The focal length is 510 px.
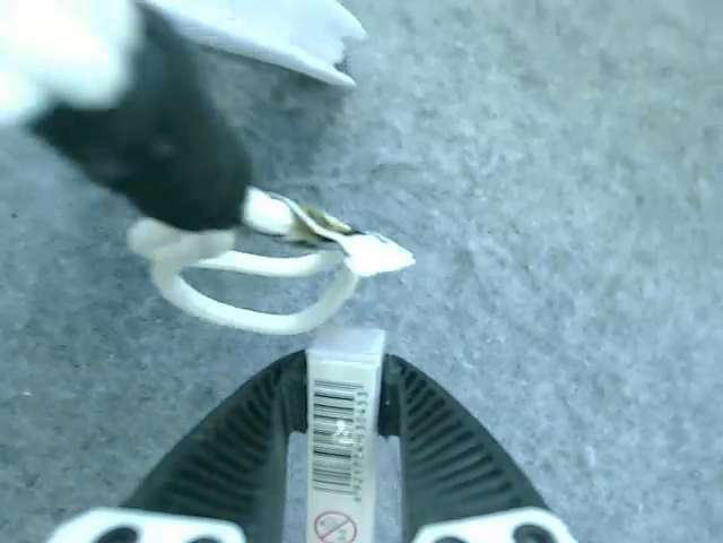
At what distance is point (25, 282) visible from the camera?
7.82 inches

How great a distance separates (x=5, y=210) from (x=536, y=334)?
0.214 metres

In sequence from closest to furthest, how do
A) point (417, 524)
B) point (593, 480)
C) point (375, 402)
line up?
1. point (417, 524)
2. point (375, 402)
3. point (593, 480)

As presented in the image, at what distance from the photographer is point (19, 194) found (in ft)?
0.662

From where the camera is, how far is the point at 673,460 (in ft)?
0.644

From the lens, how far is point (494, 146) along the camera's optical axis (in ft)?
0.677

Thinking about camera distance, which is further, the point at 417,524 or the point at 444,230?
the point at 444,230

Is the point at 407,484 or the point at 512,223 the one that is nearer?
the point at 407,484

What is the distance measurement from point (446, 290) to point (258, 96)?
4.28 inches

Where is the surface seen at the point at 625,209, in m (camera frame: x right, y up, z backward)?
(0.101, 0.025, -0.206)

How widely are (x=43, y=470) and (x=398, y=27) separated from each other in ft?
0.728

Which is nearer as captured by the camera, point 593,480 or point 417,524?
point 417,524

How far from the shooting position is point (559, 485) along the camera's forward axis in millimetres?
194

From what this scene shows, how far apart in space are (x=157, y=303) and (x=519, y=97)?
0.166m

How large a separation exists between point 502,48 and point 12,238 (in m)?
0.210

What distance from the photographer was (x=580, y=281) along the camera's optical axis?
0.663 ft

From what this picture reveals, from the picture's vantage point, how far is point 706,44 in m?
0.213

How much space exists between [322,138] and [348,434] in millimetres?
126

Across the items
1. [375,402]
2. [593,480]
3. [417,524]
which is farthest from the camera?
[593,480]

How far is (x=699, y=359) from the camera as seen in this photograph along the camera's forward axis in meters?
0.201

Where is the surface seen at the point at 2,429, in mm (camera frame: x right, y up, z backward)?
(-142, -60, -193)

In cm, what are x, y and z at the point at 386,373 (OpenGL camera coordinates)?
(0.3, -2.4, -12.2)

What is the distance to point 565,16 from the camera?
213 mm
